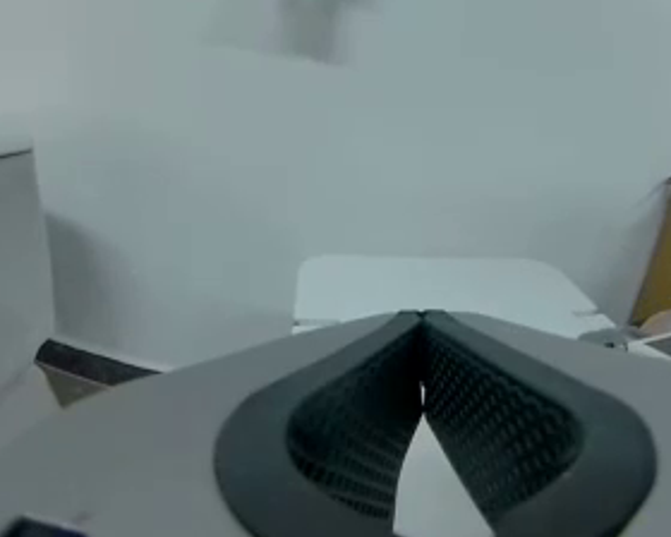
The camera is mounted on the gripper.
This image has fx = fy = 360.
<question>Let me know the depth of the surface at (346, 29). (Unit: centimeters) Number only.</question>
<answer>47.7</answer>
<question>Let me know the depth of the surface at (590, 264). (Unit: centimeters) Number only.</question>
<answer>66.0</answer>
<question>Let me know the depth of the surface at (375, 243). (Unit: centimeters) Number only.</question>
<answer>65.3</answer>
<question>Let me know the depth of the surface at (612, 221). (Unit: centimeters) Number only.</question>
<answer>61.0</answer>
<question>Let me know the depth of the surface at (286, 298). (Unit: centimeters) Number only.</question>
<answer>71.7</answer>
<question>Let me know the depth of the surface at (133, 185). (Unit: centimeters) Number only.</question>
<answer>63.3</answer>
